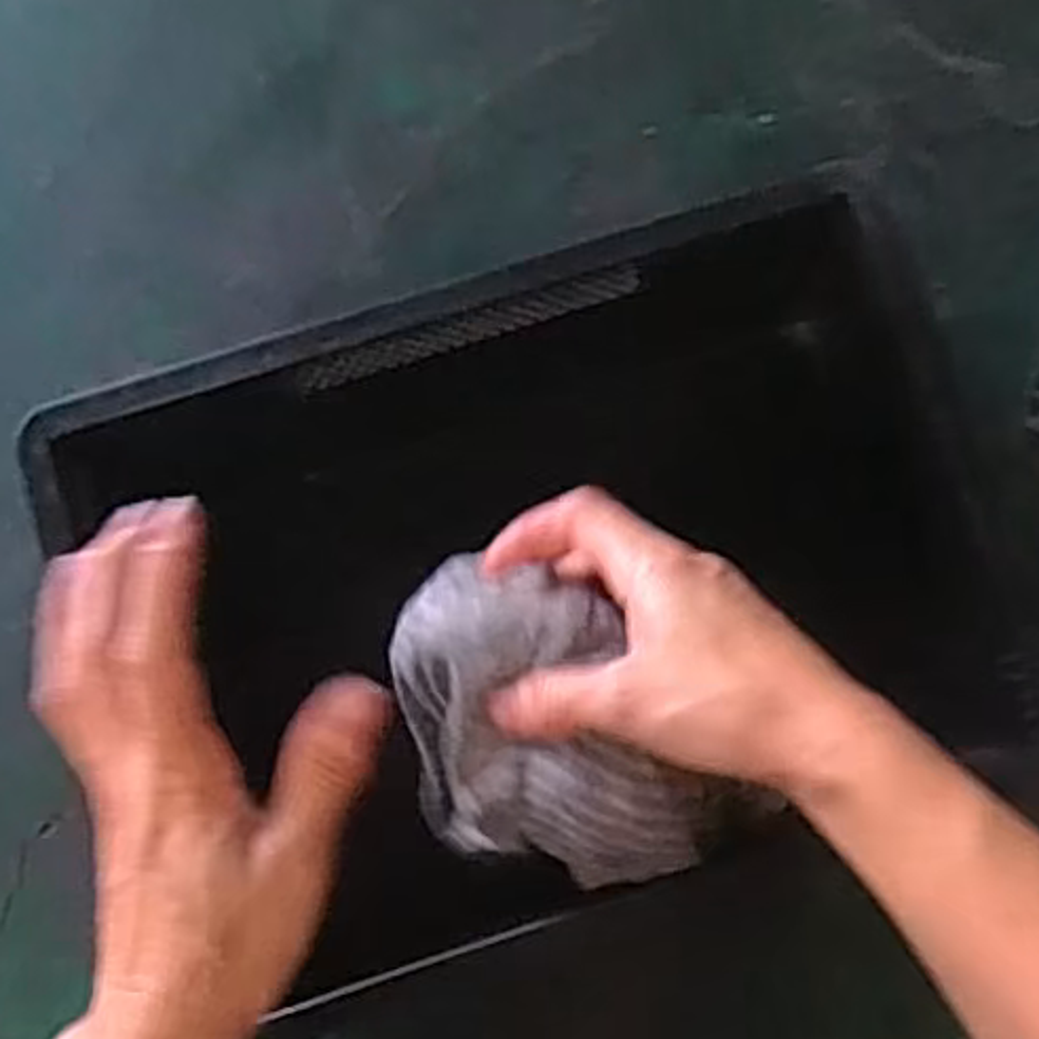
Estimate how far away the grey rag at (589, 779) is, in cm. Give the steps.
Opposite edges: (441, 564), (694, 867)
True span ≈ 12.9 cm
Span in the image = √((694 - 441)² + (867 - 564)²) = 395 px
Focal length ≈ 1190 px
Depth = focal length · true span / span in the image = 1190 · 12.9 / 395 = 38.9 cm
